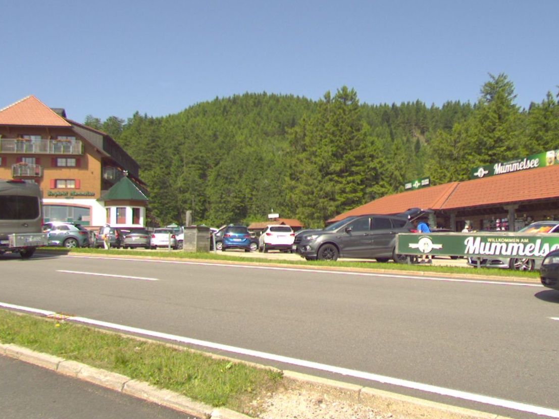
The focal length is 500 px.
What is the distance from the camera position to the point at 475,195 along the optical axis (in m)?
38.0

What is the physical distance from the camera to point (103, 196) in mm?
70596

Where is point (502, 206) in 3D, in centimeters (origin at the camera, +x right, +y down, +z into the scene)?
(1500, -17, 3293)

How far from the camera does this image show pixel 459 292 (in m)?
8.82

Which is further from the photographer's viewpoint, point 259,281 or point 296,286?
point 259,281

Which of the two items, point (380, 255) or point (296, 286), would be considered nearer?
point (296, 286)

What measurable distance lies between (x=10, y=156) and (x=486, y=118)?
64.3 metres

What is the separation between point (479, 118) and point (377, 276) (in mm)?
61630

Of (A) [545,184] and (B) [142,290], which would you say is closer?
(B) [142,290]

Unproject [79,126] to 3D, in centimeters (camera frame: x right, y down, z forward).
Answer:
(-2754, -1117, 7156)

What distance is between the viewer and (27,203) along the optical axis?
58.1ft

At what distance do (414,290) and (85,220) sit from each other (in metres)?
67.9

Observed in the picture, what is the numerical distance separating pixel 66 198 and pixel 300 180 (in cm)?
3184

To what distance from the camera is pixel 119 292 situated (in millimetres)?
9682

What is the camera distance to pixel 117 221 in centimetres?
6937

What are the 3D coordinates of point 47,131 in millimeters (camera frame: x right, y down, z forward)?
(-30985, -10267, 69694)

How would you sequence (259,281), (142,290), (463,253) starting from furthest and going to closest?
1. (463,253)
2. (259,281)
3. (142,290)

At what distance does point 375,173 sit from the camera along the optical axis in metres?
69.2

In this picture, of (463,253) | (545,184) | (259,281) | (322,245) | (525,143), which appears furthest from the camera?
(525,143)

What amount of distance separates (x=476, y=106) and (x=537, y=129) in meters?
14.0

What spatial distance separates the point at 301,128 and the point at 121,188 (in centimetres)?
2652

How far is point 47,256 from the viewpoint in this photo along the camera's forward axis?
20.2 metres

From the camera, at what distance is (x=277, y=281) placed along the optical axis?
1076 cm
